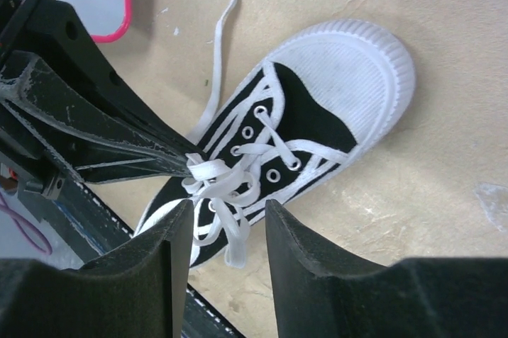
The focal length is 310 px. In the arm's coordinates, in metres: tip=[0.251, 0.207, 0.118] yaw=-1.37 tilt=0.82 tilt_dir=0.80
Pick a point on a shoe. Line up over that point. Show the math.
Shoe: at (321, 98)
Going straight down, the gripper lands at: (275, 178)
Error right in the picture ≈ 0.022 m
Error up in the picture ≈ 0.050 m
Picture right, in the arm's axes = (cos(yaw), sin(yaw)) = (cos(-1.37), sin(-1.37)) = (0.199, -0.980)
Picture up, in the arm's axes = (-sin(yaw), cos(yaw)) = (0.980, 0.199)
Move = error right × picture right + error up × picture up = 0.022 × (0.199, -0.980) + 0.050 × (0.980, 0.199) = (0.053, -0.012) m
New position = tip + move = (0.251, 0.207) + (0.053, -0.012) = (0.304, 0.195) m
Length of the move = √(0.053² + (-0.012)²) = 0.054 m
Lined up already (within 0.02 m)? 0.054 ≥ 0.02, so no
